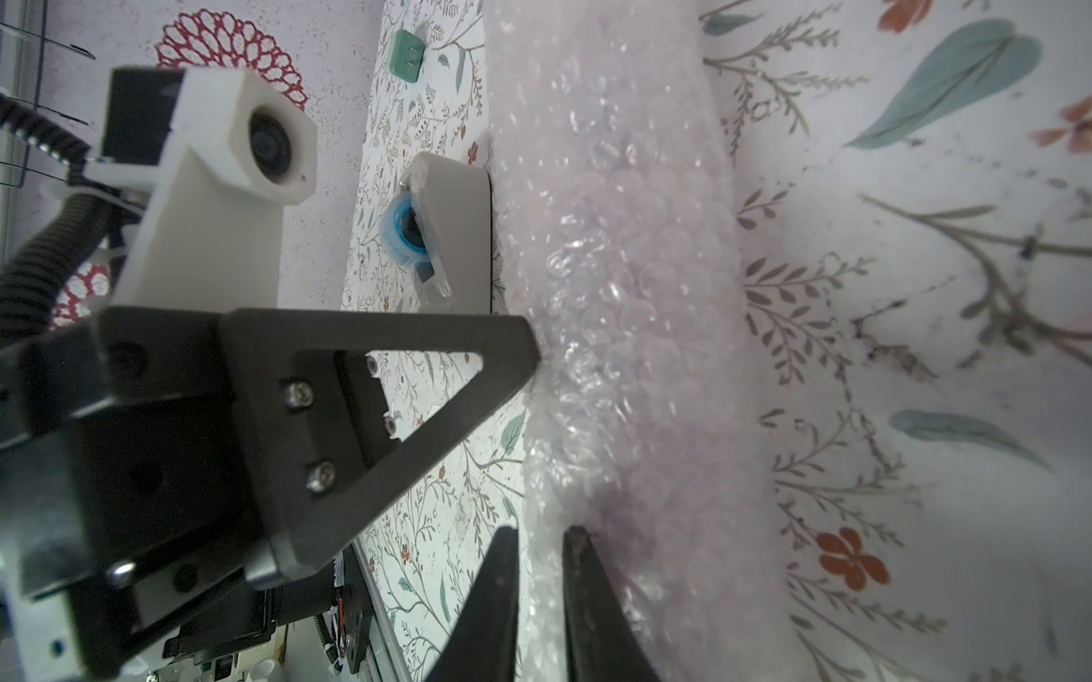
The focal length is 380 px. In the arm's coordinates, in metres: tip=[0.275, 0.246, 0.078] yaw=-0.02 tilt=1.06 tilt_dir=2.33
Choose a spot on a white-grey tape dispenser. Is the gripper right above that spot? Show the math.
White-grey tape dispenser: at (450, 237)
Spot straight below the gripper: (553, 549)
Gap right in the picture ~ -0.133 m
Gap up in the picture ~ 0.135 m
Picture right, in the arm's axes = (cos(yaw), sin(yaw)) = (cos(-0.02), sin(-0.02)) = (1.000, -0.020)
Picture up, in the arm's axes = (-sin(yaw), cos(yaw)) = (0.020, 1.000)
Move = gap right * picture right + gap up * picture up = -0.133 * (1.000, -0.020) + 0.135 * (0.020, 1.000) = (-0.130, 0.138) m
Goal = tip + move = (0.275, 0.246) + (-0.130, 0.138) = (0.145, 0.384) m
Distance to move = sqrt((-0.130)**2 + 0.138**2) = 0.190 m
Lined up (within 0.02 m)? 0.190 >= 0.02, so no
